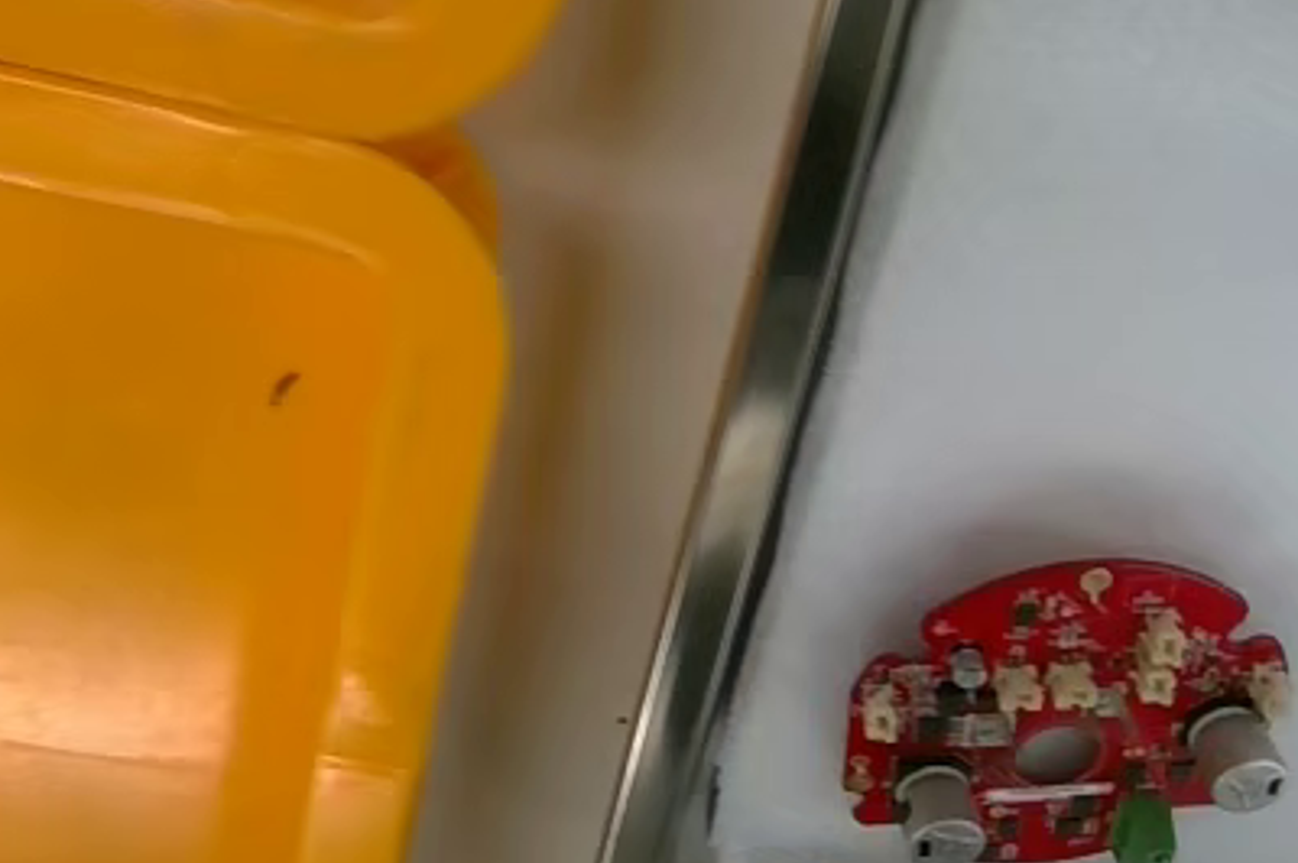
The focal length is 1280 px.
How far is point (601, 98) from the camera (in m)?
0.225
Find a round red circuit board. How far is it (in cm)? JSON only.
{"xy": [1049, 708], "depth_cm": 26.2}
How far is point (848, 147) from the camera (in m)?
0.201
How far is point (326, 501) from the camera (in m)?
0.246
